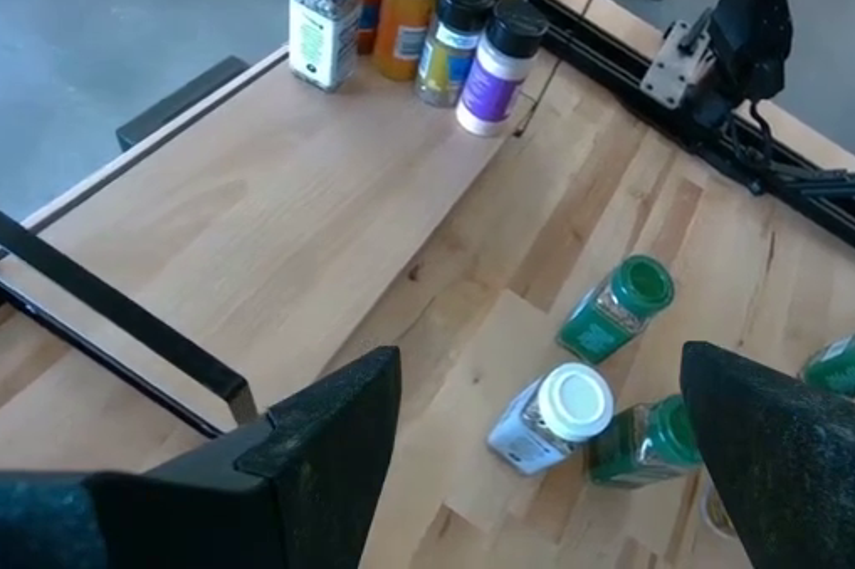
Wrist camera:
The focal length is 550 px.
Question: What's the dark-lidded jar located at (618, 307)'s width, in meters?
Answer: 0.04 m

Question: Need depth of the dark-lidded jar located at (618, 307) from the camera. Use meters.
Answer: 0.39 m

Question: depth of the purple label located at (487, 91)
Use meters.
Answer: 0.45 m

